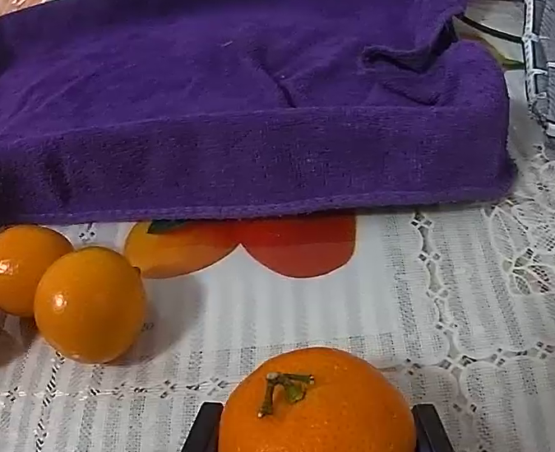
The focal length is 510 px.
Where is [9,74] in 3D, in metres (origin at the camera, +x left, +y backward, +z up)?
(0.199, -0.327, 0.116)

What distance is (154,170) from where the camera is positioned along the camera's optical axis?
0.575 ft

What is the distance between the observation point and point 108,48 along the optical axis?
32.1 centimetres

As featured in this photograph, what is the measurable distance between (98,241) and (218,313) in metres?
0.063

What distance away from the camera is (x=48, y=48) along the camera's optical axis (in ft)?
1.126

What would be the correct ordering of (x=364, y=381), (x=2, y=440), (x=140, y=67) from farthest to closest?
1. (x=140, y=67)
2. (x=2, y=440)
3. (x=364, y=381)

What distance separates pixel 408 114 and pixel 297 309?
0.070m

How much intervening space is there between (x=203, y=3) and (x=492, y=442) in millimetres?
318

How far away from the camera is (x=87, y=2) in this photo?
1.102ft

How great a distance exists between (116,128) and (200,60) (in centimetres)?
12.0

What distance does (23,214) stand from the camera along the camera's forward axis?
0.194 m

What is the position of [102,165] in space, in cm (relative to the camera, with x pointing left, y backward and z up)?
(6.4, -17.7, 2.3)

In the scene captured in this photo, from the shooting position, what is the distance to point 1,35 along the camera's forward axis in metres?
0.342

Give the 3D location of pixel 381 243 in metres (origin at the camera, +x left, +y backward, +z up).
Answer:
(-0.034, -0.165, -0.005)

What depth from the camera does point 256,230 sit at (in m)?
0.175

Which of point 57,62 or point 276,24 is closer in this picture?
point 276,24

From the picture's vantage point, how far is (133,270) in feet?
0.475

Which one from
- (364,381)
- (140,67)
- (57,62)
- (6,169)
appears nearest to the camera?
(364,381)

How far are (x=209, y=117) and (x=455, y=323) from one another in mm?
103

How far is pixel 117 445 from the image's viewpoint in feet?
0.415

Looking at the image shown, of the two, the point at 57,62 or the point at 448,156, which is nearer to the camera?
the point at 448,156

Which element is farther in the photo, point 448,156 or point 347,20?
point 347,20
